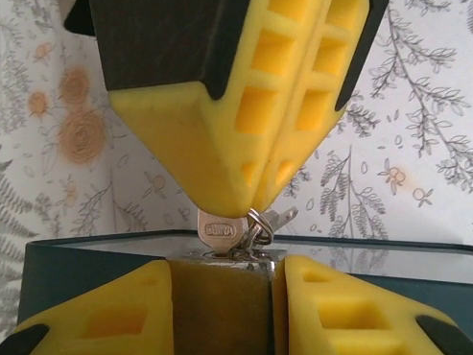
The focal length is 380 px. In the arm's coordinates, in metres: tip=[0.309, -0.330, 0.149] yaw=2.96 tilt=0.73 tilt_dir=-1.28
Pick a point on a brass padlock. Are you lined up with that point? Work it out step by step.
Brass padlock: pixel (221, 313)
Where the gripper would land if it went straight down: (231, 278)
Error right in the image ≈ 0.003 m
Error up in the image ≈ -0.006 m
Image right, in the arm's axes = (cos(yaw), sin(yaw)) = (cos(2.96), sin(2.96)) = (-0.984, 0.181)
Image up, in the arm's axes = (-sin(yaw), cos(yaw)) = (-0.181, -0.984)
Move = error right × image right + error up × image up = 0.003 × (-0.984, 0.181) + (-0.006) × (-0.181, -0.984) = (-0.002, 0.006) m
Goal = tip + move = (0.309, -0.330) + (-0.002, 0.006) = (0.307, -0.324) m
Length of the move = √((-0.002)² + 0.006²) = 0.006 m
Lined up (within 0.02 m)? 0.006 < 0.02, so yes
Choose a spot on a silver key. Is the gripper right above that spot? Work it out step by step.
Silver key: pixel (223, 231)
Where the gripper would land if it went straight down: (231, 278)
Error right in the image ≈ 0.001 m
Error up in the image ≈ 0.011 m
Image right, in the arm's axes = (cos(yaw), sin(yaw)) = (cos(2.96), sin(2.96)) = (-0.984, 0.181)
Image up, in the arm's axes = (-sin(yaw), cos(yaw)) = (-0.181, -0.984)
Move = error right × image right + error up × image up = 0.001 × (-0.984, 0.181) + 0.011 × (-0.181, -0.984) = (-0.003, -0.011) m
Goal = tip + move = (0.309, -0.330) + (-0.003, -0.011) = (0.306, -0.341) m
Length of the move = √((-0.003)² + (-0.011)²) = 0.011 m
Lined up (within 0.02 m)? 0.011 < 0.02, so yes
